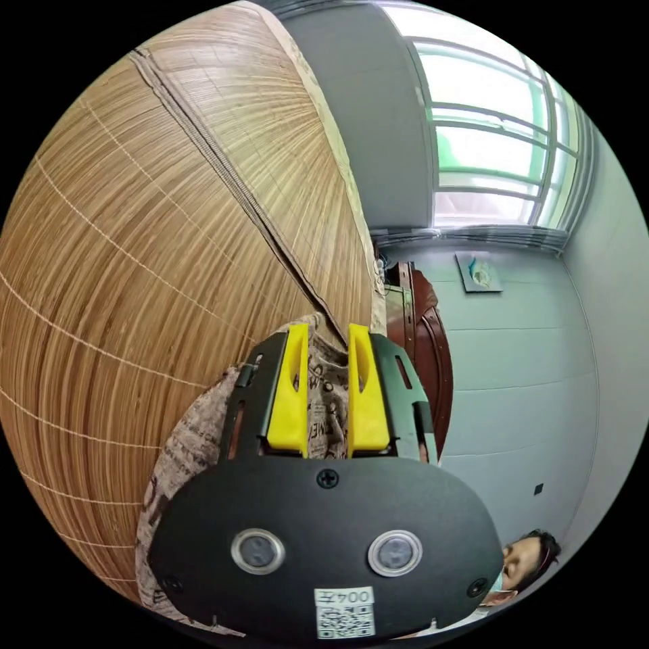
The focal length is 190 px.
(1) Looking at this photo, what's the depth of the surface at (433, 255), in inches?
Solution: 89.2in.
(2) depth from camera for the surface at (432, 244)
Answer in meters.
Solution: 2.252m.
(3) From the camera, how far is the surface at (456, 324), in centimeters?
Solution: 187.0cm.
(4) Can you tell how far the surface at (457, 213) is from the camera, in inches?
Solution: 74.1in.
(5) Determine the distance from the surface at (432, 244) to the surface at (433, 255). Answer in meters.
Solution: 0.160m.
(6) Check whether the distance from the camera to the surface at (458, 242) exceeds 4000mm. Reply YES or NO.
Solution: NO.
